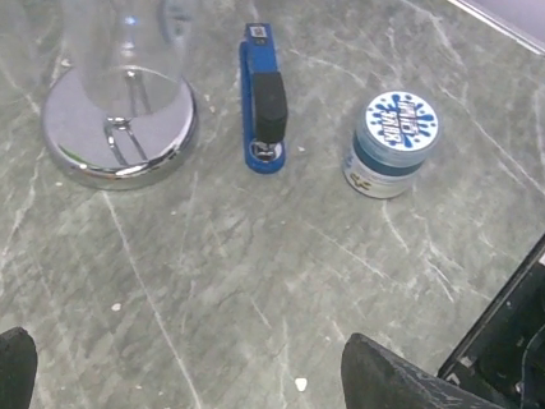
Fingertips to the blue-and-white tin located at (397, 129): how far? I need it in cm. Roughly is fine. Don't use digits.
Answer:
Thirty-five centimetres
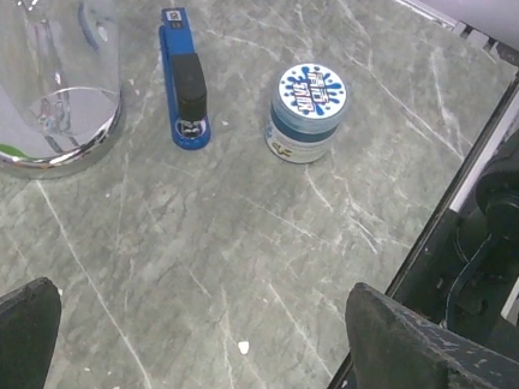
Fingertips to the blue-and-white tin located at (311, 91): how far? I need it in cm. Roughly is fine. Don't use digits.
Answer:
Thirty-three centimetres
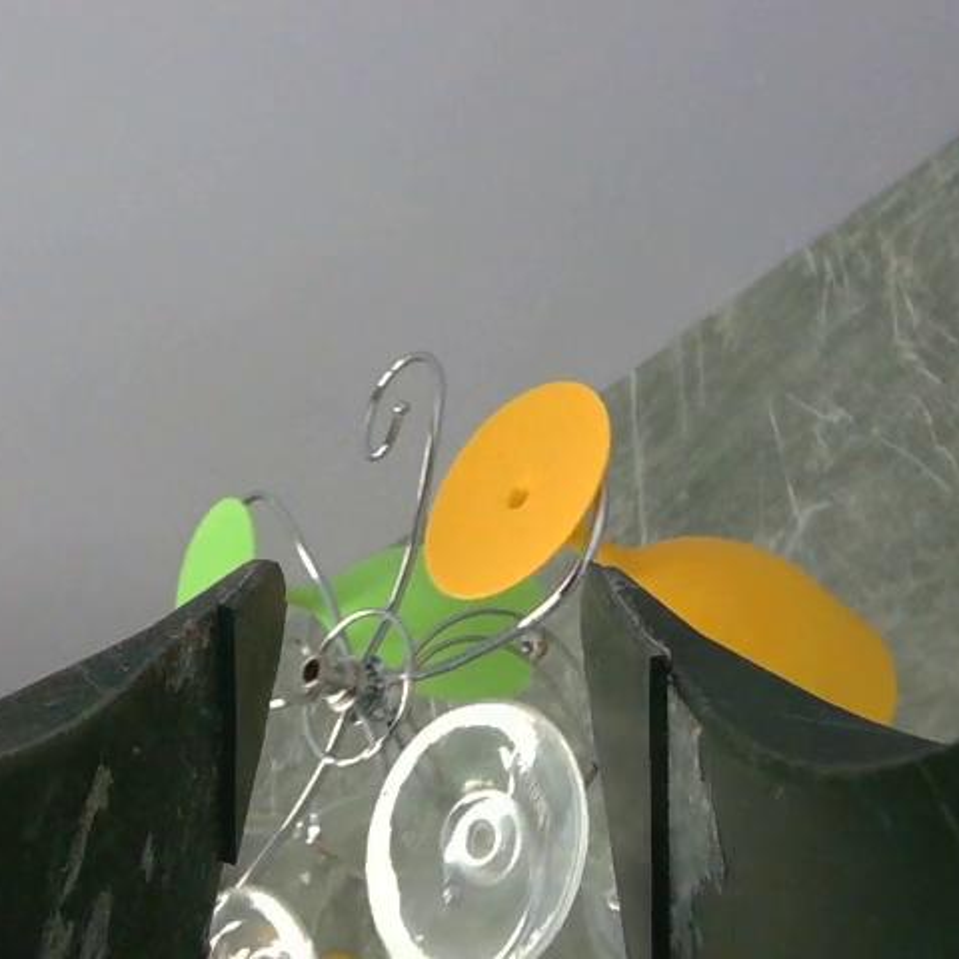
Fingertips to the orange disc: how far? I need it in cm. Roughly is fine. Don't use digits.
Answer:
Twelve centimetres
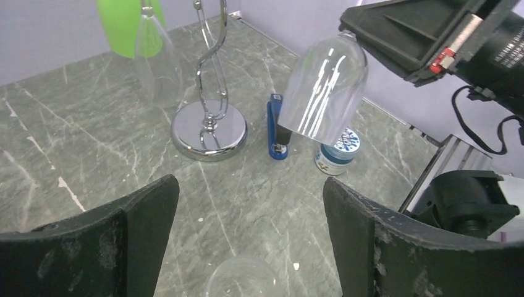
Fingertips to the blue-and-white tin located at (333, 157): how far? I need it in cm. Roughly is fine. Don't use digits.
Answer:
Thirty-four centimetres
